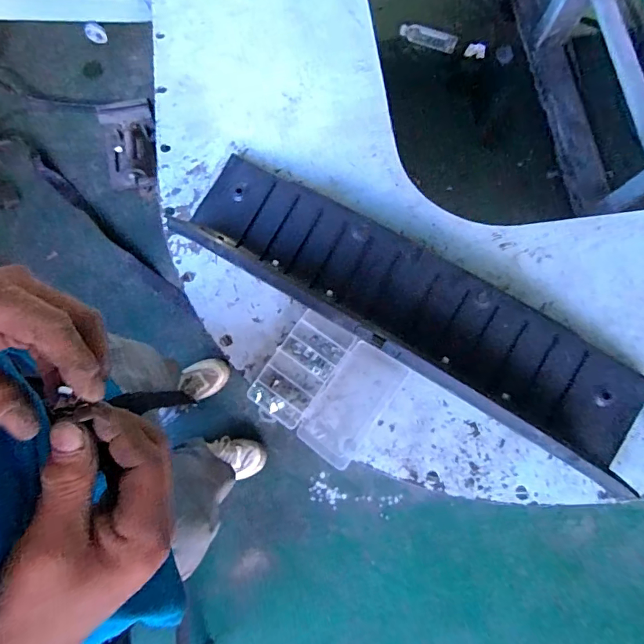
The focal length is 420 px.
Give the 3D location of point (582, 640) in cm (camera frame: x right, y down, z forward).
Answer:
(71.5, 87.3, 126.8)

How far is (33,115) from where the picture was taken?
1.47 meters

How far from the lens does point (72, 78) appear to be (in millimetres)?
1537

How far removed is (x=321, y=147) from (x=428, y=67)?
102.5 centimetres

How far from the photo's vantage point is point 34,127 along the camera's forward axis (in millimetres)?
1467

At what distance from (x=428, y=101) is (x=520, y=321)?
1.21m

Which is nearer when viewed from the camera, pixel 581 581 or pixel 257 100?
pixel 257 100

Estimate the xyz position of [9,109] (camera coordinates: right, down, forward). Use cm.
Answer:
(-116.2, -79.2, 148.2)

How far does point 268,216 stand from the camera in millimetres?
786

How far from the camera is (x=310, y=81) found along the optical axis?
0.90 metres

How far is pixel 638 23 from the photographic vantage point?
1.25 metres

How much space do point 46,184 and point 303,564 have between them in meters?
1.47

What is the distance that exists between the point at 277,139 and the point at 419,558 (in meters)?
1.17

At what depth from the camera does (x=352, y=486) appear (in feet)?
4.14

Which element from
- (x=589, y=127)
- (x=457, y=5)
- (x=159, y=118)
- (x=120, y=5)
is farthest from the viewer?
(x=457, y=5)

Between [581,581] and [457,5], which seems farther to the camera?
[457,5]

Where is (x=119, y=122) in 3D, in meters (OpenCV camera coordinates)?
(-0.576, -0.570, 1.147)

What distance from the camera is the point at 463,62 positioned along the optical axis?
154.5cm

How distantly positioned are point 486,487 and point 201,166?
31.90 inches

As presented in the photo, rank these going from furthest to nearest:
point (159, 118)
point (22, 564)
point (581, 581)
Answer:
point (581, 581)
point (159, 118)
point (22, 564)

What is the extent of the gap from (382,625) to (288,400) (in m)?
0.86

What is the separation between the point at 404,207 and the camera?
2.754 feet

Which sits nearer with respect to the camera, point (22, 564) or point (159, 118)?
point (22, 564)
